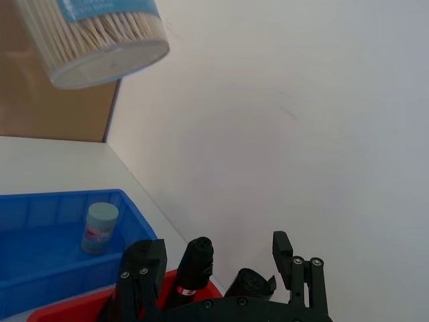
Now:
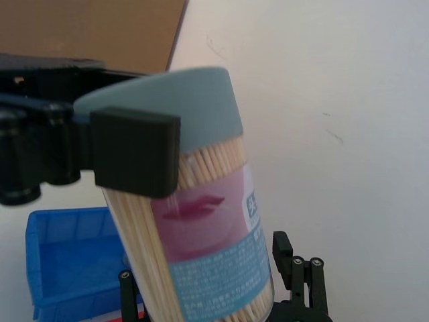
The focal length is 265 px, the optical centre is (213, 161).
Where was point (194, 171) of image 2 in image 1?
moved
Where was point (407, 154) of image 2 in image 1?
[351, 126]
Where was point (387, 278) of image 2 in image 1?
[336, 241]
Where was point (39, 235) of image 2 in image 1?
out of view
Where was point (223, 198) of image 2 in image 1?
moved
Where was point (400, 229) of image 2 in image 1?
[346, 195]
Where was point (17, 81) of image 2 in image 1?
moved
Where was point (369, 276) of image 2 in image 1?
[320, 241]
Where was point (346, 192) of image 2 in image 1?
[300, 165]
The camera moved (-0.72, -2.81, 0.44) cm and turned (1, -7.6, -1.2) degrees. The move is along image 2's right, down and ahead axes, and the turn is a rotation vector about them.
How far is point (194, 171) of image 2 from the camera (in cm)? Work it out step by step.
Match in image 1: it moved, so can't triangulate
Depth by eye ~ 8.7 cm
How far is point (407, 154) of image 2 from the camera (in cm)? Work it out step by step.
Match in image 1: (351, 126)
Lens distortion: small
With the camera's turn undone = (351, 126) rotated by (-1, 7.6, 1.2) degrees = (400, 131)
Shift in y = 131 - 154 = -23 px
Pixels from centre = 131 - 161 = -30 px
Depth = (focal length * move down - pixels from centre * move ahead) / shift = (265 * (-2.81) - (-30) * 0.44) / (-23) = (-744.65 - (-13.2)) / (-23) = -731.45 / (-23) = 31.8 cm
